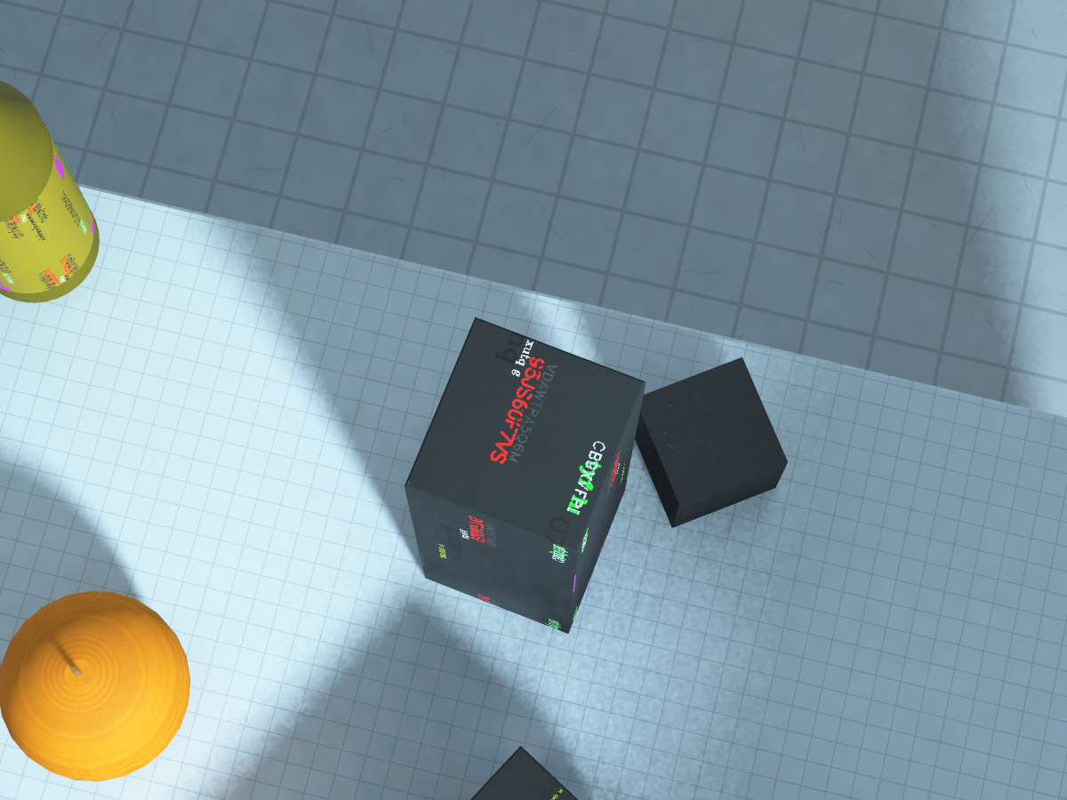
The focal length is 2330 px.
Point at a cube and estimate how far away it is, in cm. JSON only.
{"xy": [709, 443], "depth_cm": 101.7}
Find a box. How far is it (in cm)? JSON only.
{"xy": [523, 473], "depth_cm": 87.0}
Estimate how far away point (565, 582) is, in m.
0.929
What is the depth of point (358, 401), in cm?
107.5
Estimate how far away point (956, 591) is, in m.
1.053
